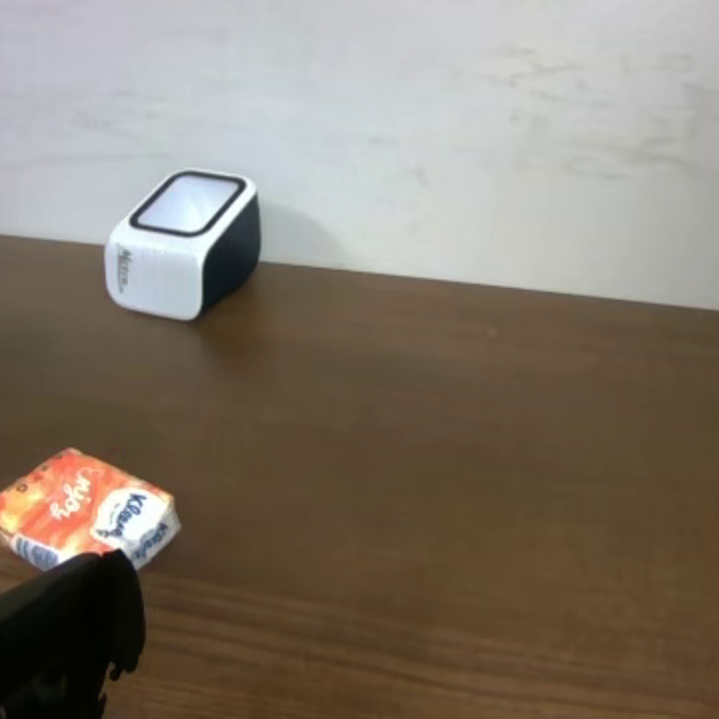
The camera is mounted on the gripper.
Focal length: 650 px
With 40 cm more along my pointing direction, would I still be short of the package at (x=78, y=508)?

Nope.

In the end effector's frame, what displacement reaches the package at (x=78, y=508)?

It's 16.8 cm left, 11.6 cm down and 16.9 cm forward in the gripper's frame.

